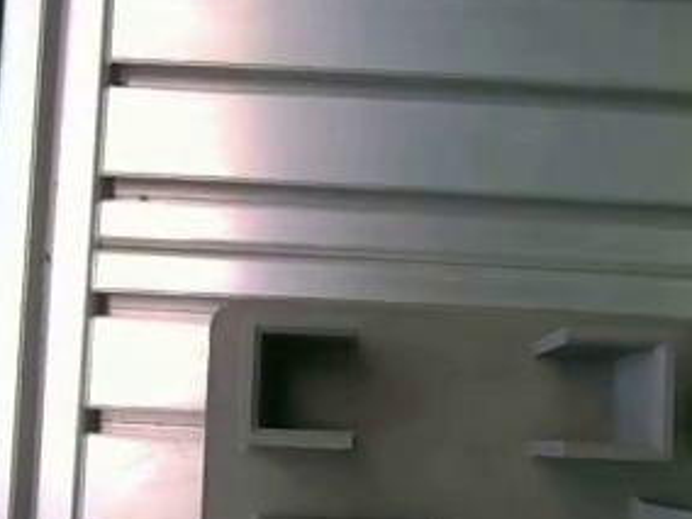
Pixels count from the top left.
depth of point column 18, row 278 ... 32.8 cm
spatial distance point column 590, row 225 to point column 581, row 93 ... 4.6 cm
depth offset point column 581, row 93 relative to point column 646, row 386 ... 5.5 cm
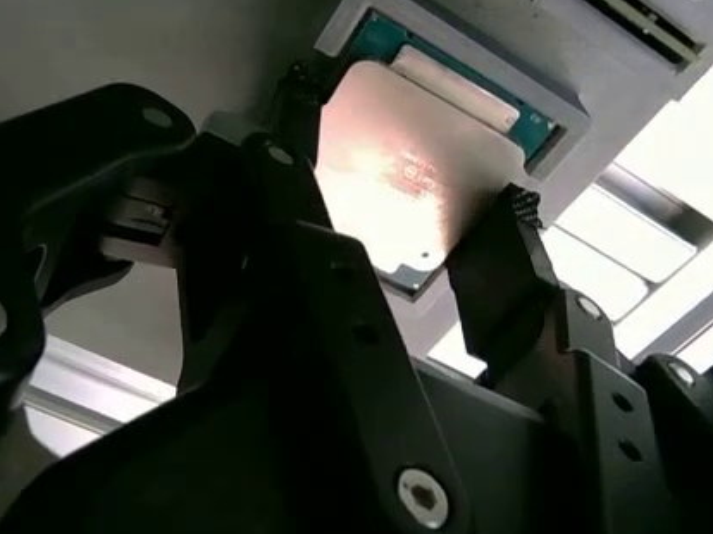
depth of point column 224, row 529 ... 6.3 cm
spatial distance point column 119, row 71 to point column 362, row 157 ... 5.7 cm
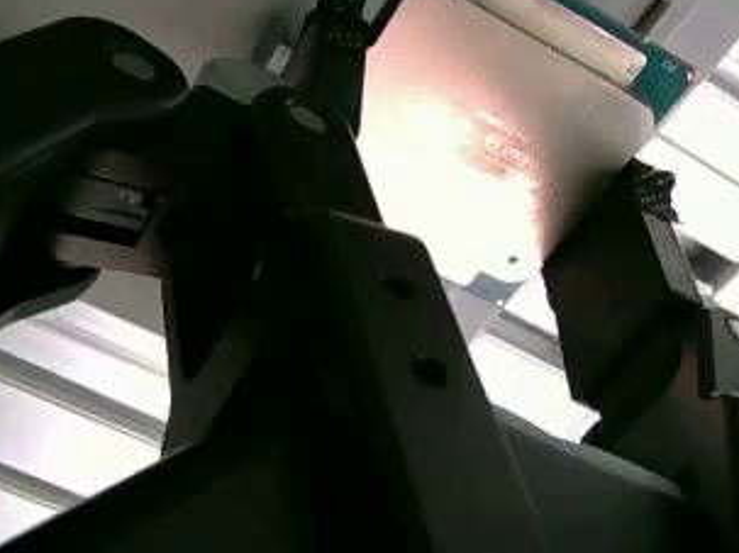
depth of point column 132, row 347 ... 24.5 cm
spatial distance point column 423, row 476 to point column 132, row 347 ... 18.7 cm
